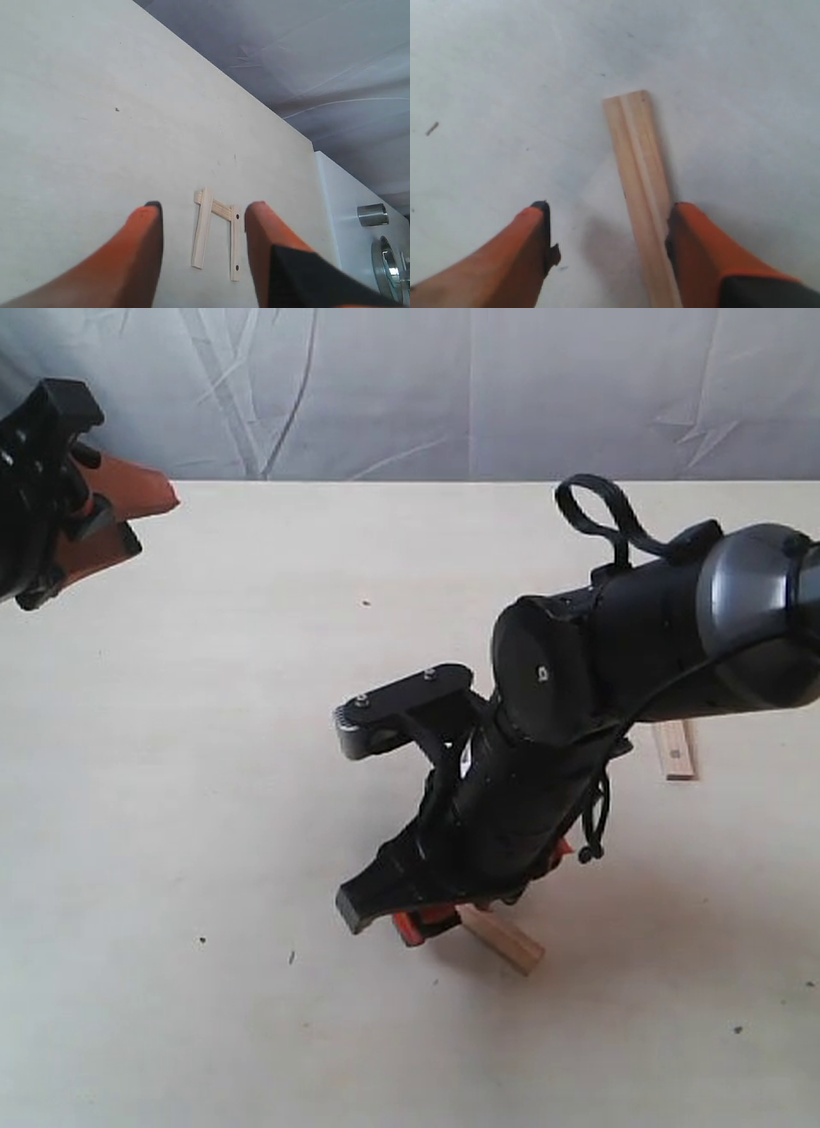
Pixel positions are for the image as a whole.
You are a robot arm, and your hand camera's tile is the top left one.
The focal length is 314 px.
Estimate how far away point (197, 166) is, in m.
0.49
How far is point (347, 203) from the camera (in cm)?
107.3
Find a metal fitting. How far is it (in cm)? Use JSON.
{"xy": [373, 215], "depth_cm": 110.6}
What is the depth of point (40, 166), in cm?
29.9
